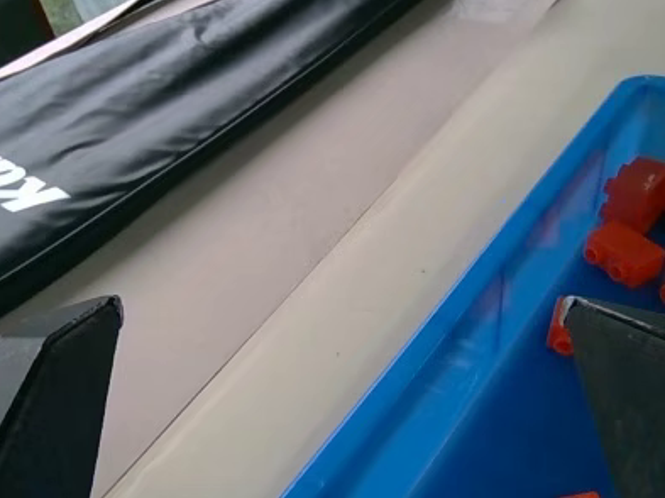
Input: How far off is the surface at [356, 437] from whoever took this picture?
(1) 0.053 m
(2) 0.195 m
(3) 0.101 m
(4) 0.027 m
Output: 2
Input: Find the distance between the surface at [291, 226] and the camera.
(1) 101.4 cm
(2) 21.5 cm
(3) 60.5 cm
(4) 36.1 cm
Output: 4
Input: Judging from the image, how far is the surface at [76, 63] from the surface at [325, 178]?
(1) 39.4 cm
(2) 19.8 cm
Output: 2
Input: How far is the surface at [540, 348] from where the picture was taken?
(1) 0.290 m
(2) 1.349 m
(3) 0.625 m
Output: 1
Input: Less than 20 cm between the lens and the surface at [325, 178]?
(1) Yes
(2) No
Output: 2
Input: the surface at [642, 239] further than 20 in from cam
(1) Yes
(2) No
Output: 2
